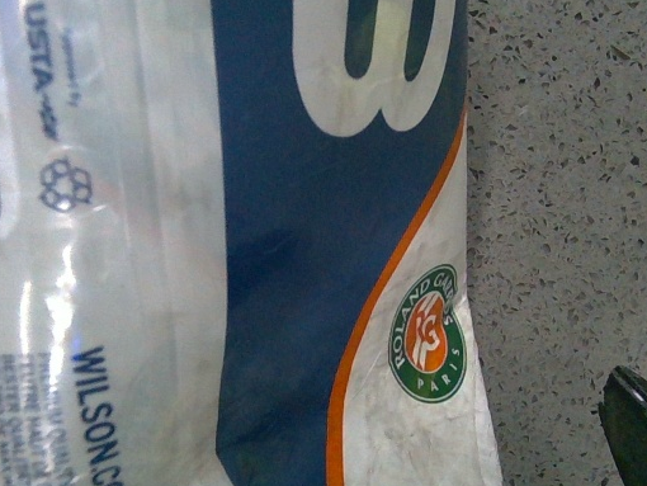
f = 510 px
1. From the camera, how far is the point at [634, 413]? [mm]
85 millimetres
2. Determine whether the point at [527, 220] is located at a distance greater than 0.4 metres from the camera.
No
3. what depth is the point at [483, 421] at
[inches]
4.9 inches
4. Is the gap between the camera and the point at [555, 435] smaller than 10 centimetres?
No
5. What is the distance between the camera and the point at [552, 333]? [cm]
14.9 centimetres
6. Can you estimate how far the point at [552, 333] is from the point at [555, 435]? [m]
0.033 metres
